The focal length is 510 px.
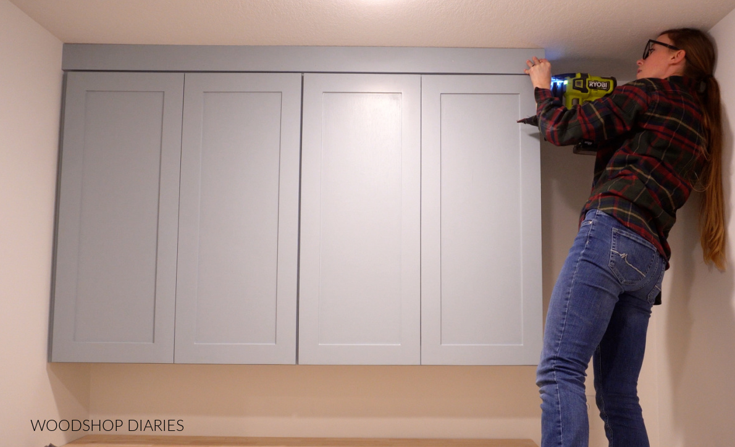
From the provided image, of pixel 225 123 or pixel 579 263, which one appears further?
pixel 225 123

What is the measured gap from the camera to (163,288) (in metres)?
2.06

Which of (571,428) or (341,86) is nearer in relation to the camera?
(571,428)

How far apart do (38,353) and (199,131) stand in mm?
1085

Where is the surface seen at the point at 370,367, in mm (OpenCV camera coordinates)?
(16, 665, 2363)

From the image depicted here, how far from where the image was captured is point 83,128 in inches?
84.1

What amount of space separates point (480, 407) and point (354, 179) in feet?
3.93

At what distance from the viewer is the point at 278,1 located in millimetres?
1837

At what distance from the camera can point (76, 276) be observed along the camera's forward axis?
2084 mm

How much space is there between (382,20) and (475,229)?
2.94 ft

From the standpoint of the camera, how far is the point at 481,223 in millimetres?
2080

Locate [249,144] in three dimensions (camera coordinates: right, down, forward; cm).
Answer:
(-49, -33, 212)

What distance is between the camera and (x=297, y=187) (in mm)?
2096

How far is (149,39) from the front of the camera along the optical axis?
7.00 ft

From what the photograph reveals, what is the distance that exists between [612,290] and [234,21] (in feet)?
5.41

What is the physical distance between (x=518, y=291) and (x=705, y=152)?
81 centimetres

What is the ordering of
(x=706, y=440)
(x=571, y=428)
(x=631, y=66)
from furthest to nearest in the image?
(x=631, y=66) → (x=706, y=440) → (x=571, y=428)

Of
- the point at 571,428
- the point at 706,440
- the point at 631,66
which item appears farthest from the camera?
the point at 631,66

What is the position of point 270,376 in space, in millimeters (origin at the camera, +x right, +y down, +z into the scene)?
(-446, 708, 2363)

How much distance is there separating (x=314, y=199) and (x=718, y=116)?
1.55 m

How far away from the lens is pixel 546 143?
2.43m

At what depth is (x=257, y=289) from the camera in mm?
2066
